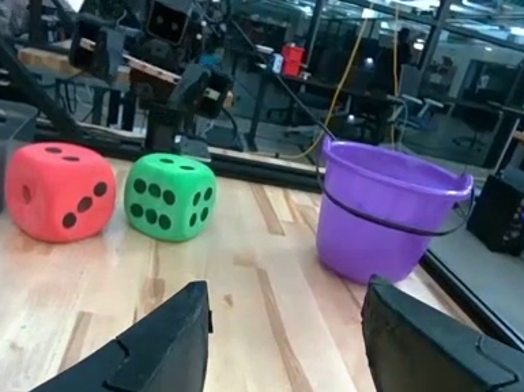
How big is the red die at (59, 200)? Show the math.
True size ~ 10.4 cm
Edges: (59, 143), (59, 241)
Apparent size = 241 - 143 = 98 px
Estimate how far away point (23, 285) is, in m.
0.372
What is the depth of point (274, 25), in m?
4.058
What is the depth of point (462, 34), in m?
4.392
